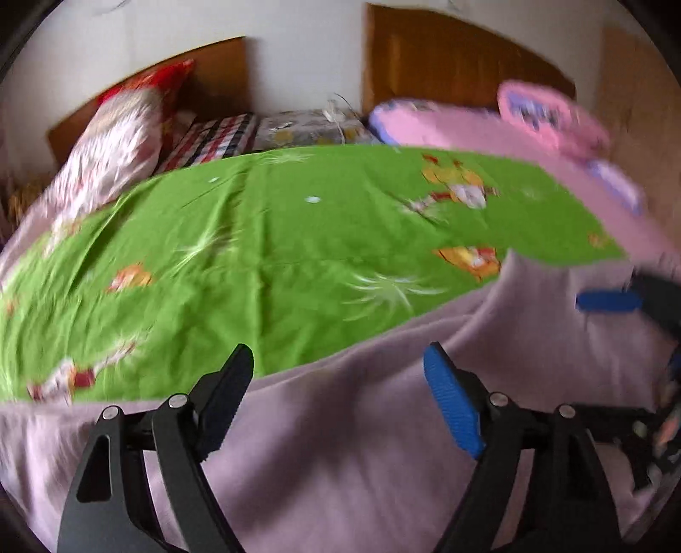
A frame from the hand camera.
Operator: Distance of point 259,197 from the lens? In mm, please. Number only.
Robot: 264
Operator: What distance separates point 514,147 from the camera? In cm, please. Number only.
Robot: 75.8
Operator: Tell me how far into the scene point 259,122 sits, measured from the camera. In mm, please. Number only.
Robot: 1094
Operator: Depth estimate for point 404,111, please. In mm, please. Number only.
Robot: 916
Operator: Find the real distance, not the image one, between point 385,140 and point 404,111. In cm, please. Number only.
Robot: 16.1
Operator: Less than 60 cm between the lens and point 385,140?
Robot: nope
